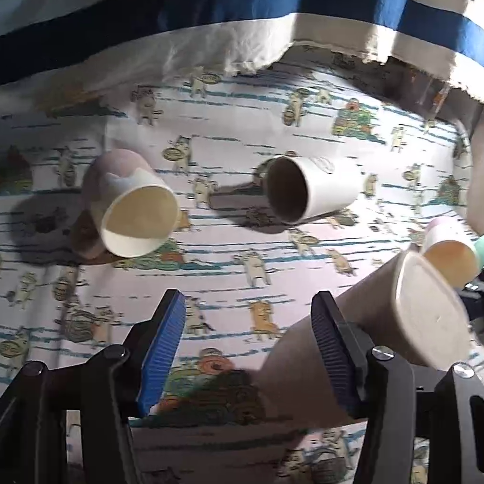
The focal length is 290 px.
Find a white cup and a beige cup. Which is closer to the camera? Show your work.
White cup: pixel (312, 198), depth ≈ 31.8 cm
Beige cup: pixel (133, 209), depth ≈ 28.7 cm
Depths: 28.7 < 31.8
Answer: beige cup
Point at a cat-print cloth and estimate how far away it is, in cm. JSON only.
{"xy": [4, 305], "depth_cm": 19.5}
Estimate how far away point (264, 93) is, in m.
0.351
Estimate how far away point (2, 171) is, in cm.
28.9
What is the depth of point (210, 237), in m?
0.321
